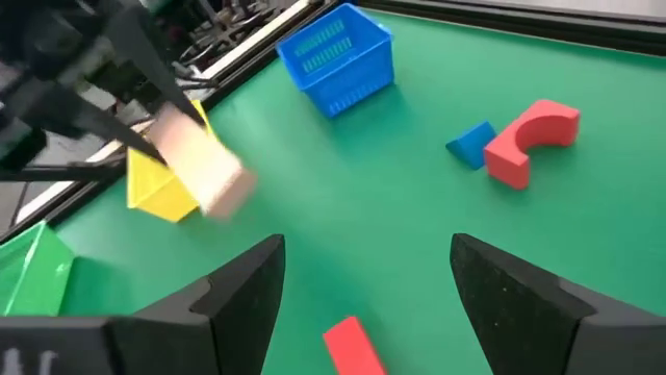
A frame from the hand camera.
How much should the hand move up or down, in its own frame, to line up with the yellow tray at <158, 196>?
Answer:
3.0 in down
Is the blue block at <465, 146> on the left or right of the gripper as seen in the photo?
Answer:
right
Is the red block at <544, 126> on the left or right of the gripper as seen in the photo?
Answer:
right
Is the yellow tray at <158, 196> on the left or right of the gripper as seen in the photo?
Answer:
left
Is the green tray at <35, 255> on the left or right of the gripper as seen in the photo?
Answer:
left
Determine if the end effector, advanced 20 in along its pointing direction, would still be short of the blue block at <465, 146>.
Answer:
no
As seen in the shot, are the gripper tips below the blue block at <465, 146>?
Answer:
yes
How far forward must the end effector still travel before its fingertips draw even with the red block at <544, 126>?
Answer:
5.9 in
